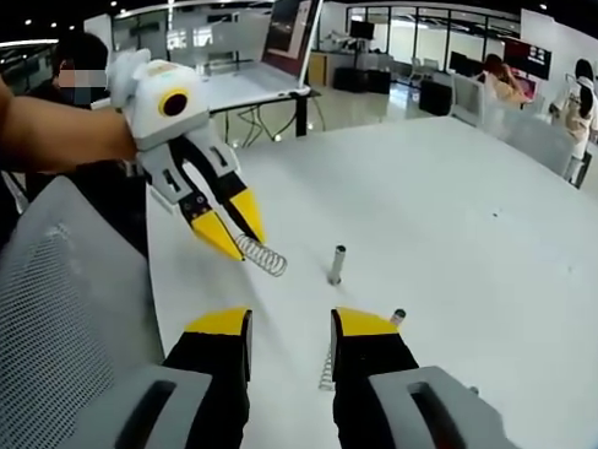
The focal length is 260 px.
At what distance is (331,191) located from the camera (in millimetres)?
470

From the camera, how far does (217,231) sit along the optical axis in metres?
0.20

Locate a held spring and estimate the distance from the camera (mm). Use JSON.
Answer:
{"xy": [264, 258], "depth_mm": 194}

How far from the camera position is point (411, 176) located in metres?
0.53

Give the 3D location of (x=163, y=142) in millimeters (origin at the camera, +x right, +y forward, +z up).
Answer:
(-122, 203, 71)

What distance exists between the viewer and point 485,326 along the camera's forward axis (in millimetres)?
245

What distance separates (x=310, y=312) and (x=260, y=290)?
0.07 metres

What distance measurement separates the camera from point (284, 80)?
544mm

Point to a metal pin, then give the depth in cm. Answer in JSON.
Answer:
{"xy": [337, 263], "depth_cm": 28.7}

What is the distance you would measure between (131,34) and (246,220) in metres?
6.12

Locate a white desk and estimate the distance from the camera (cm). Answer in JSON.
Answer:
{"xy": [480, 204], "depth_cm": 44.7}

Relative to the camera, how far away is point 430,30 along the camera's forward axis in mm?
4014

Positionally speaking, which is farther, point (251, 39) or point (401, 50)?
point (401, 50)

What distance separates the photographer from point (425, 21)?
13.022ft

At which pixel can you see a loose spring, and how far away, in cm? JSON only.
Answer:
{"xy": [324, 373], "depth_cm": 22.4}

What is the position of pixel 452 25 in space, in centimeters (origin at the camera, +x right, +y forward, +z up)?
(343.0, 357.8, 408.1)

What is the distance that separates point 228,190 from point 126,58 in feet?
0.49

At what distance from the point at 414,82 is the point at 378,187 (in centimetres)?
567.8

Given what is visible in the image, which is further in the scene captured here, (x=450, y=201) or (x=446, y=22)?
(x=446, y=22)

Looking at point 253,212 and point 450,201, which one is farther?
point 450,201

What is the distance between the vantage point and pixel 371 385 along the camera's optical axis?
0.187 feet
